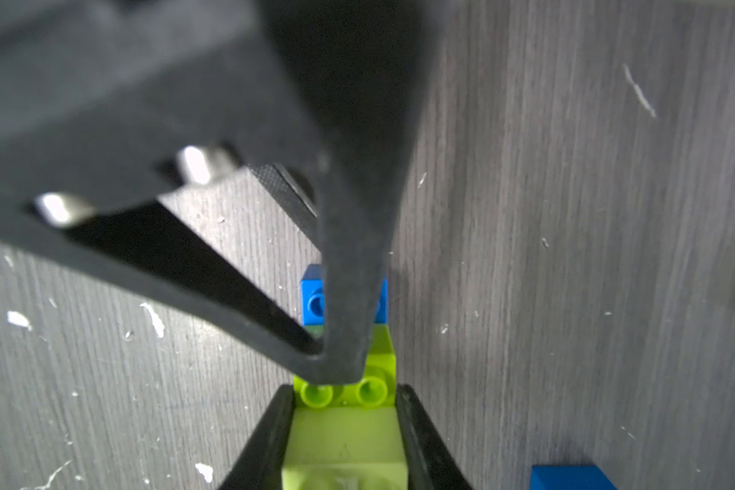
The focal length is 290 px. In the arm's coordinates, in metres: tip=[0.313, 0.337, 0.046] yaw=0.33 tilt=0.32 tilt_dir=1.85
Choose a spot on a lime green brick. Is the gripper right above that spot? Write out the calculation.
Lime green brick: pixel (346, 451)
Going straight down, the gripper lands at: (356, 399)
Gap right in the picture ≈ -0.003 m
Gap up in the picture ≈ 0.000 m
Picture right, in the arm's axes = (cos(yaw), sin(yaw)) = (cos(0.33), sin(0.33)) = (0.946, 0.324)
Picture up, in the arm's axes = (-sin(yaw), cos(yaw)) = (-0.324, 0.946)
Move = gap right × picture right + gap up × picture up = -0.003 × (0.946, 0.324) + 0.000 × (-0.324, 0.946) = (-0.003, -0.001) m
New position = tip + move = (0.313, 0.337) + (-0.003, -0.001) = (0.310, 0.336) m
Length of the move = √((-0.003)² + (-0.001)²) = 0.003 m
Lined up (within 0.02 m)? 0.003 < 0.02, so yes
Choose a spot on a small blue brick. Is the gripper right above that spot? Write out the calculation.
Small blue brick: pixel (590, 472)
Going straight down, the gripper lands at: (356, 399)
Gap right in the picture ≈ 0.110 m
Gap up in the picture ≈ -0.057 m
Picture right, in the arm's axes = (cos(yaw), sin(yaw)) = (cos(0.33), sin(0.33)) = (0.946, 0.324)
Picture up, in the arm's axes = (-sin(yaw), cos(yaw)) = (-0.324, 0.946)
Move = gap right × picture right + gap up × picture up = 0.110 × (0.946, 0.324) + (-0.057) × (-0.324, 0.946) = (0.123, -0.018) m
New position = tip + move = (0.313, 0.337) + (0.123, -0.018) = (0.436, 0.319) m
Length of the move = √(0.123² + (-0.018)²) = 0.124 m
Lined up (within 0.02 m)? 0.124 ≥ 0.02, so no
